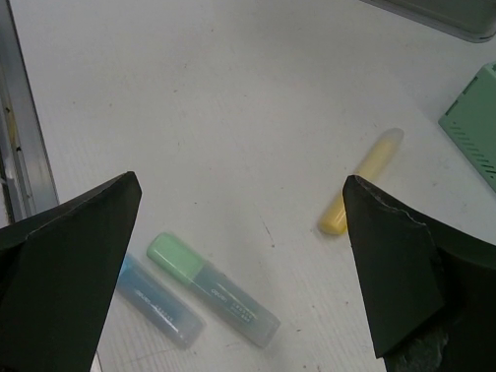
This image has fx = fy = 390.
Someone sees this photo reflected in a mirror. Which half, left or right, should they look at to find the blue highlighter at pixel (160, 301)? right
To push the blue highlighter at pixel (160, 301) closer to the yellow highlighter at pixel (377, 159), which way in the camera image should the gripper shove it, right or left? right
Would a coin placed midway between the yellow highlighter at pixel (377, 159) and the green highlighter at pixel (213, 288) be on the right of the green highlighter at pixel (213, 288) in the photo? yes
